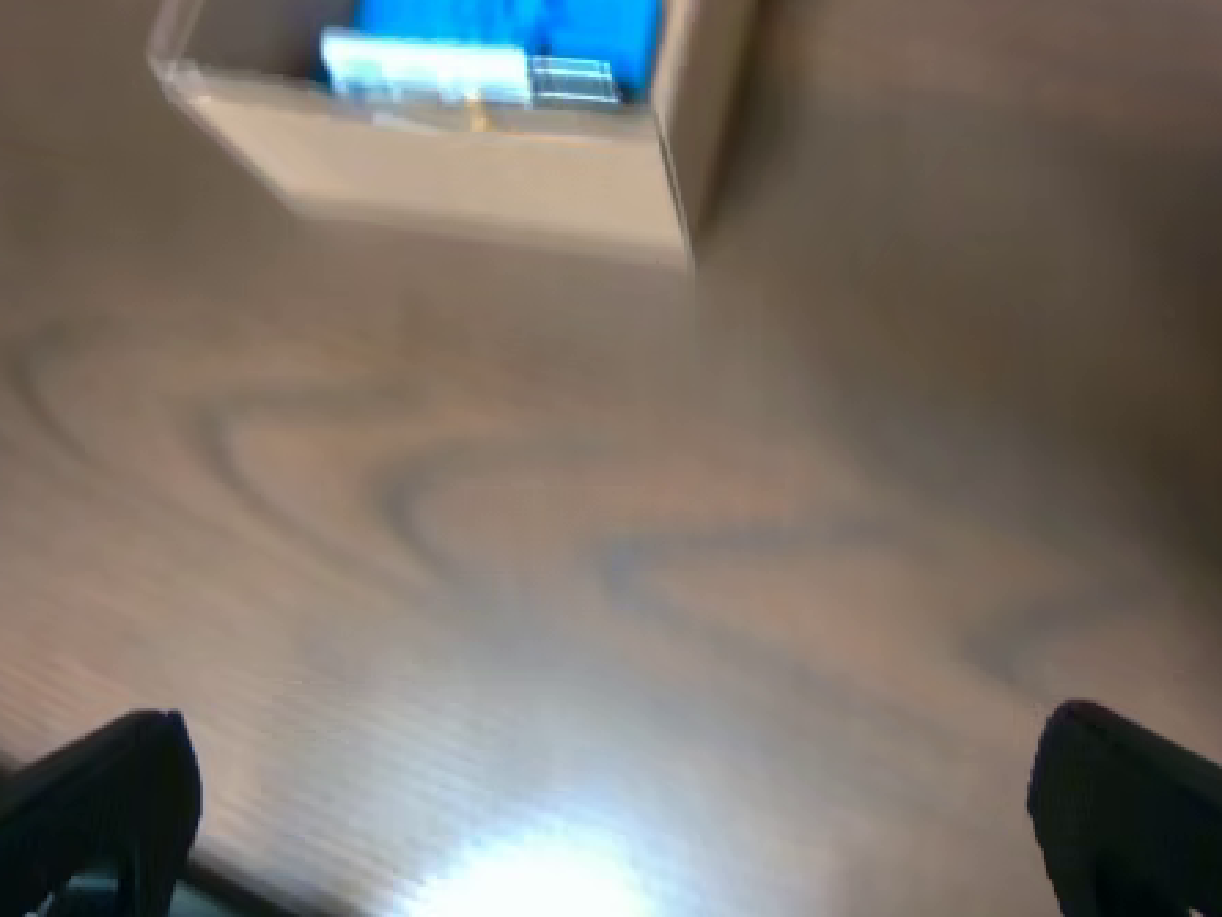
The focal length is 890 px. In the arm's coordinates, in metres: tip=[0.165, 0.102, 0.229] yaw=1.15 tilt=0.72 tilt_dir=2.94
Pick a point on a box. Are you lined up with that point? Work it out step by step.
Box: at (591, 179)
Going straight down, the gripper lands at: (732, 714)
Gap right in the picture: about -0.040 m
Gap up in the picture: about 0.183 m
Picture right, in the arm's axes = (cos(yaw), sin(yaw)) = (cos(1.15), sin(1.15)) = (0.408, 0.913)
Picture up, in the arm's axes = (-sin(yaw), cos(yaw)) = (-0.913, 0.408)
Move = gap right * picture right + gap up * picture up = -0.040 * (0.408, 0.913) + 0.183 * (-0.913, 0.408) = (-0.183, 0.038) m
Target = tip + move = (0.165, 0.102) + (-0.183, 0.038) = (-0.018, 0.140) m
Distance to move = sqrt((-0.183)^2 + 0.038^2) = 0.187 m
Lined up (within 0.02 m)? 0.187 >= 0.02, so no
